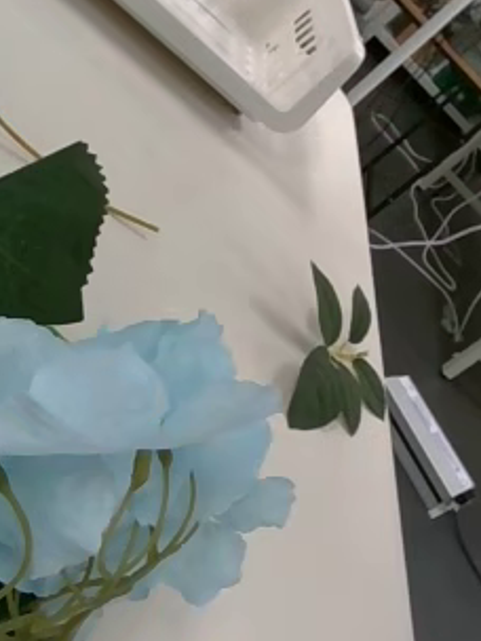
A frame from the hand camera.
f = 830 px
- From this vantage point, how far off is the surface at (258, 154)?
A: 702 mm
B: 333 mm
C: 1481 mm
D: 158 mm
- A: 702 mm
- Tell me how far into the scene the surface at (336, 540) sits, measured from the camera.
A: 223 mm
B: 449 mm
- B: 449 mm
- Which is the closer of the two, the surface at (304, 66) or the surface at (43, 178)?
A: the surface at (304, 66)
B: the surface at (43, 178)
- B: the surface at (43, 178)
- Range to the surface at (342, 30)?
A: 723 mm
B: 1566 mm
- A: 723 mm
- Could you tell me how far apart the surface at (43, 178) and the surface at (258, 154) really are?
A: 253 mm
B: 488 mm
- B: 488 mm
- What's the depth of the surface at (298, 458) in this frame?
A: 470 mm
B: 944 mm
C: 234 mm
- A: 470 mm
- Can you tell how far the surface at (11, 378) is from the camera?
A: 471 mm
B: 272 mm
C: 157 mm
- C: 157 mm
